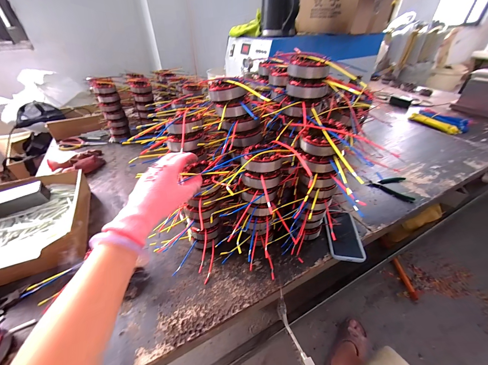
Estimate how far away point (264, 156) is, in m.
0.430
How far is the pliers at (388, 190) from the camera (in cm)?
76.0
